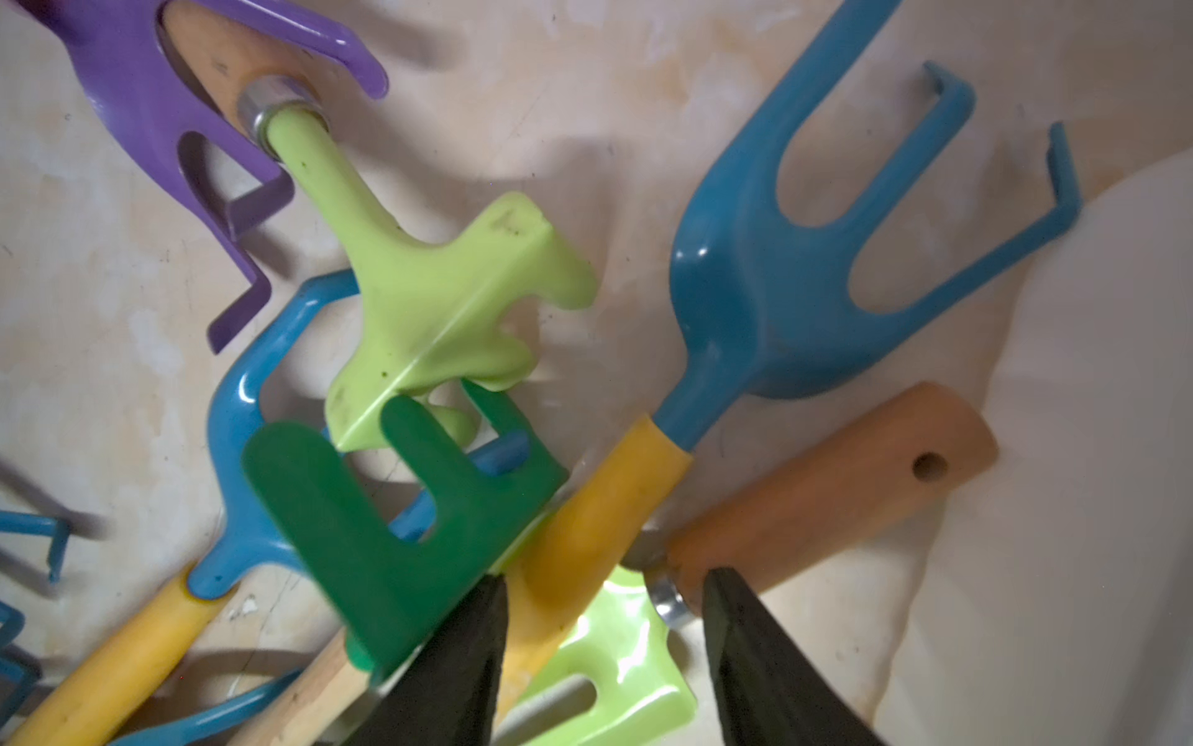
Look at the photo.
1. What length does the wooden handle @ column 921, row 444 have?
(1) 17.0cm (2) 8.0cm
2
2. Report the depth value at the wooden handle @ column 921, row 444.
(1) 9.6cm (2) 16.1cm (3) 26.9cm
1
